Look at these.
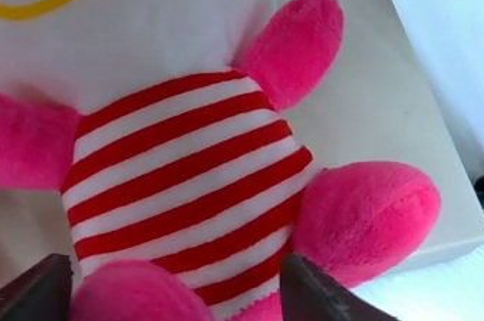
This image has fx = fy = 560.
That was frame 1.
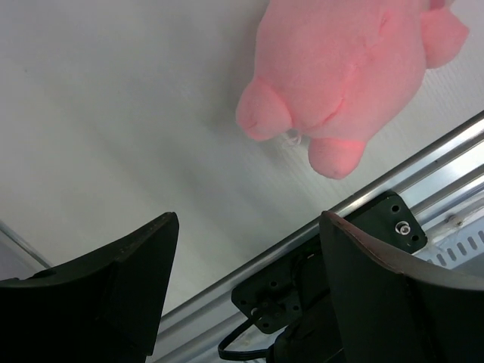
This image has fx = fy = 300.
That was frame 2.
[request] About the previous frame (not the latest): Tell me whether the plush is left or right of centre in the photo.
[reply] Left.
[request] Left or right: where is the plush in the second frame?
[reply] Right.
